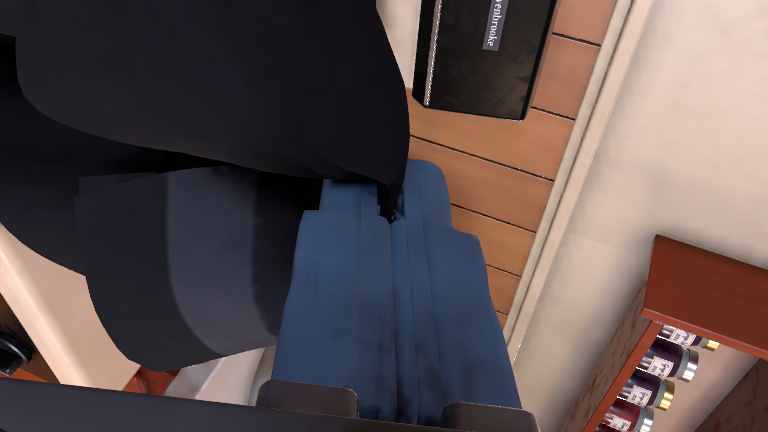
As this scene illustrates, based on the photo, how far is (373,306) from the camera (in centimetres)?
9.9

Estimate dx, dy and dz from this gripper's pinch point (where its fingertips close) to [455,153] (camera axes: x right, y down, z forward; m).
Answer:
(0.127, -0.107, 0.984)

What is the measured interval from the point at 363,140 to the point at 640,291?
45.13 inches

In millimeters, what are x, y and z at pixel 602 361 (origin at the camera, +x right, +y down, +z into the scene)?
(439, 292, 1304)

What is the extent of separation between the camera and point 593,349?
4.418 feet

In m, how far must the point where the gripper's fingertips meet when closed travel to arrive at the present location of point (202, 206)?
0.044

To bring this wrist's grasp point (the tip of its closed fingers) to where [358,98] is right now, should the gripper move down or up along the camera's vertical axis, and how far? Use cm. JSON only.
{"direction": "up", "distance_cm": 2.0}

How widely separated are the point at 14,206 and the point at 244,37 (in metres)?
0.100

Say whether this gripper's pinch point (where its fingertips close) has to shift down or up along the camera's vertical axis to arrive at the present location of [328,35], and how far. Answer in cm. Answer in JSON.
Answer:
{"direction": "up", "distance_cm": 3.1}

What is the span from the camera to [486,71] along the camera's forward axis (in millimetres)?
872

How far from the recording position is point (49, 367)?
0.582m

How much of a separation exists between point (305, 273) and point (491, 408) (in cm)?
3.6

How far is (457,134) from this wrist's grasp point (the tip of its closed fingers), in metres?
0.973

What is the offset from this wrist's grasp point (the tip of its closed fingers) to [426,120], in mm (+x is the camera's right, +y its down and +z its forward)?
(74, -162, 961)

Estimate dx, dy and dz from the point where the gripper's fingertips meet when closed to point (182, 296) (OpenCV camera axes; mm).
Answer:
(-48, 22, 7)

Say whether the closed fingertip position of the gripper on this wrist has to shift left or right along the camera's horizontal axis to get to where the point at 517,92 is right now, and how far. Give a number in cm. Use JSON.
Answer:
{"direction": "right", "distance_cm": 18.4}

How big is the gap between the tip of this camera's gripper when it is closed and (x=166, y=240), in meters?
0.054

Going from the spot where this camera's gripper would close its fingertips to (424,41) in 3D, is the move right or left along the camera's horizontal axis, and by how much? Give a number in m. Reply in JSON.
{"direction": "right", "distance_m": 0.055}

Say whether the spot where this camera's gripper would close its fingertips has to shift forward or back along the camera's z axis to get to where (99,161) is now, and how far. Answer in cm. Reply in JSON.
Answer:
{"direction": "forward", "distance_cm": 3.9}

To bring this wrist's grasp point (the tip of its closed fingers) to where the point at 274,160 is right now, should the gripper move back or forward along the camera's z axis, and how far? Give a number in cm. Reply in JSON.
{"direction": "back", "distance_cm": 3.1}
